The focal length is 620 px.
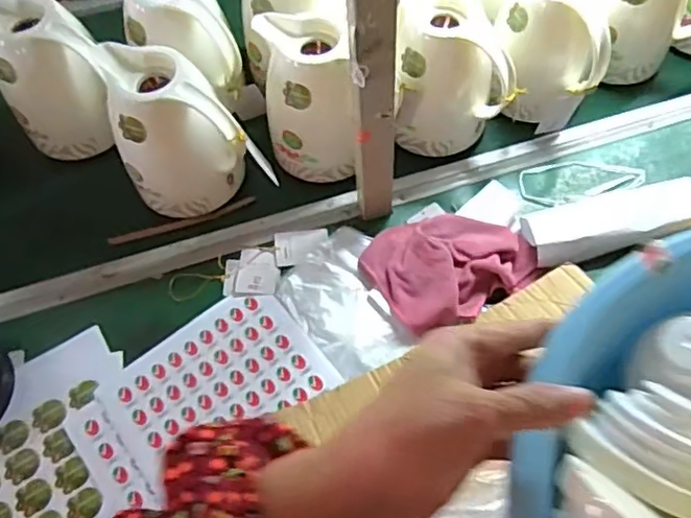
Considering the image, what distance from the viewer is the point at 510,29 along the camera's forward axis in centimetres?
86.1

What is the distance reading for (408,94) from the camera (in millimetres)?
820

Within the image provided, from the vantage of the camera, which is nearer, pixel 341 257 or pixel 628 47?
pixel 341 257

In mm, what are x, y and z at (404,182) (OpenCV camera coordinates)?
(89, -114, 922)

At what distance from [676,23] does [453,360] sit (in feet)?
2.871

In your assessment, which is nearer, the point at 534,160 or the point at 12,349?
the point at 12,349

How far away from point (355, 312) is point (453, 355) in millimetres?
475

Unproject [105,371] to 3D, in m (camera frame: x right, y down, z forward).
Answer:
(-0.289, 0.135, 0.769)

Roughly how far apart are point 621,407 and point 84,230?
899 mm

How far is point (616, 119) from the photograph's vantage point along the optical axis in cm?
95.9

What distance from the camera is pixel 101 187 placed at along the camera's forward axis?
1018mm

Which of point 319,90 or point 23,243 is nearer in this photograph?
point 319,90

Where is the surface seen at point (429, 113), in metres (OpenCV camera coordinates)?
(0.117, -0.202, 0.857)

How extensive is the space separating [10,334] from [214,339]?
0.249 m

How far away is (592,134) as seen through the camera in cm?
94.1

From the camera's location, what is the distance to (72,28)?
793mm

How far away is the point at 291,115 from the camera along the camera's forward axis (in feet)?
2.655

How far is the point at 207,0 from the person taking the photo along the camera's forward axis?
0.847 m

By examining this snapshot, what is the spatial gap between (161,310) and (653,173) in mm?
729

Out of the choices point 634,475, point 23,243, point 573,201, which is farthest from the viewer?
point 23,243

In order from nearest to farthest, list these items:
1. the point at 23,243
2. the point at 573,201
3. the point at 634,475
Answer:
1. the point at 634,475
2. the point at 573,201
3. the point at 23,243

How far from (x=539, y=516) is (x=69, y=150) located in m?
0.827

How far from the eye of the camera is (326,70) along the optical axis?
0.764 m
